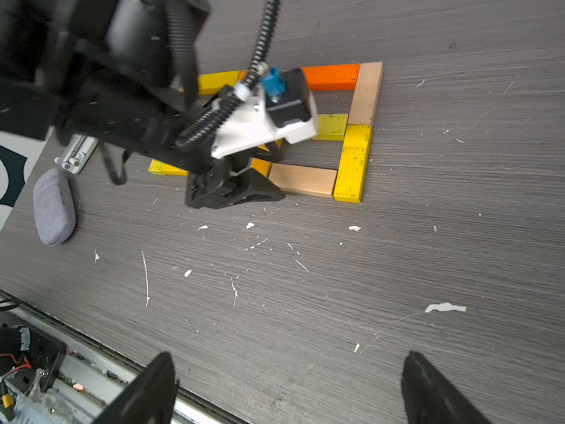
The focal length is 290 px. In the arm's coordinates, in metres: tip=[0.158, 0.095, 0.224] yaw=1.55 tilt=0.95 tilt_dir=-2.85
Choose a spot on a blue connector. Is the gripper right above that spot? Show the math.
Blue connector: pixel (273, 84)
Going straight down, the gripper lands at: (386, 349)
Offset right in the image ~ -0.037 m
Offset up in the image ~ 0.163 m
Image right, in the arm's axes = (cos(yaw), sin(yaw)) = (cos(1.55), sin(1.55)) = (0.021, 1.000)
Image up, in the arm's axes = (-sin(yaw), cos(yaw)) = (-1.000, 0.021)
Move = offset right * image right + offset up * image up = -0.037 * (0.021, 1.000) + 0.163 * (-1.000, 0.021) = (-0.164, -0.034) m
Target = tip + move = (0.158, 0.095) + (-0.164, -0.034) = (-0.006, 0.061) m
Length of the move = sqrt((-0.164)**2 + (-0.034)**2) = 0.167 m
Lined up (within 0.02 m)? 0.167 >= 0.02, so no
